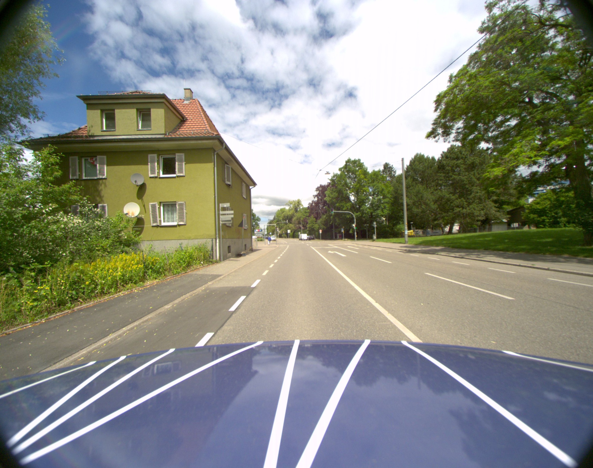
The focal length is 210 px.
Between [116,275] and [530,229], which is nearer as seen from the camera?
[116,275]

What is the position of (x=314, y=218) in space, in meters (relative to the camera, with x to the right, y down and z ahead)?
(4.86, -5.37, 62.03)

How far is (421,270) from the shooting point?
9.03 meters

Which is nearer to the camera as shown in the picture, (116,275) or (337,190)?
(116,275)

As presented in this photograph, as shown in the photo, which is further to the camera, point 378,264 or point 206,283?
point 378,264

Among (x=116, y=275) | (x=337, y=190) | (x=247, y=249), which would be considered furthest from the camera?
(x=337, y=190)

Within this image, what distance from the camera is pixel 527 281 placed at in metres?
6.73

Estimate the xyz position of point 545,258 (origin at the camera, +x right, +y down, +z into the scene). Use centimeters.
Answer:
(1218, 108, 1025)

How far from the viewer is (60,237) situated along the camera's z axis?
4863 millimetres

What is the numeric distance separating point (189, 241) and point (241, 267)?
129 inches

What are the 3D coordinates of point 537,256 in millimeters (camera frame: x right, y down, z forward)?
(12635, 1031, 10953)

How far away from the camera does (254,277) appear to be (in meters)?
8.44

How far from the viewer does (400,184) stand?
3898 cm

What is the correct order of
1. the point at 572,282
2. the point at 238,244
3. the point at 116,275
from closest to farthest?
the point at 116,275, the point at 572,282, the point at 238,244

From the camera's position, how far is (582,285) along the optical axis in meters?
6.12

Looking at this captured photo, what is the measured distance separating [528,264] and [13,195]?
1745 centimetres

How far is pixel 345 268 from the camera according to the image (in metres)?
9.85

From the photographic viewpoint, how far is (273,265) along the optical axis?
11.5m

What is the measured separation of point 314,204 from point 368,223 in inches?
1210

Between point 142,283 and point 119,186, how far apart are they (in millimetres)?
8168

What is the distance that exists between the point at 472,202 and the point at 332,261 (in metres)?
33.8

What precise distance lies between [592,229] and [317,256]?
14546mm

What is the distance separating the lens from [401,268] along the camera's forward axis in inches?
371
